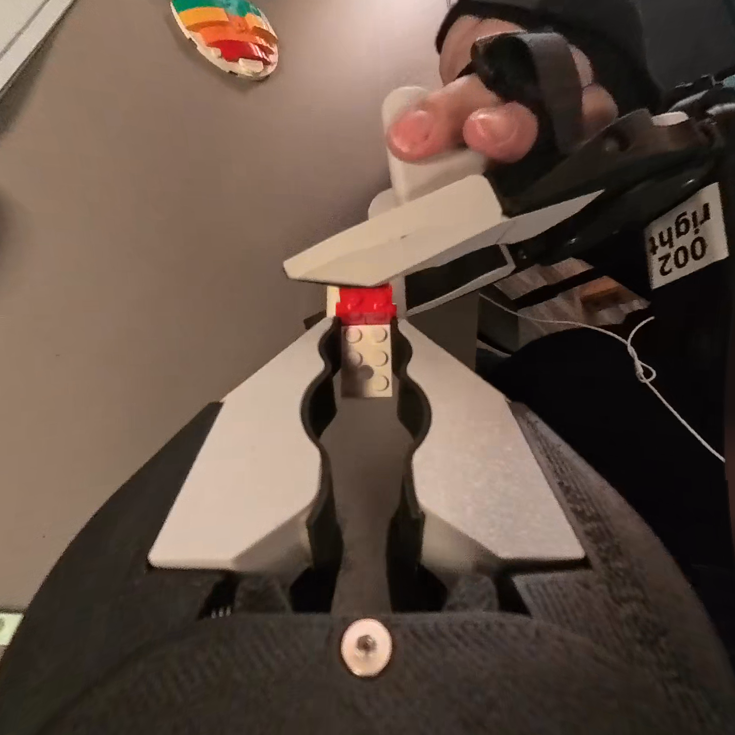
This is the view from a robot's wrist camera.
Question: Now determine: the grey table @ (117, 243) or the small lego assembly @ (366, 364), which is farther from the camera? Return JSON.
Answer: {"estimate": "grey table"}

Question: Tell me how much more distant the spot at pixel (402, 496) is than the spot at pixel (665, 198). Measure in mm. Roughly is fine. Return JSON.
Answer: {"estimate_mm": 87}

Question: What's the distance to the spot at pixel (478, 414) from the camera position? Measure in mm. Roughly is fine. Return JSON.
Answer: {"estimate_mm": 92}

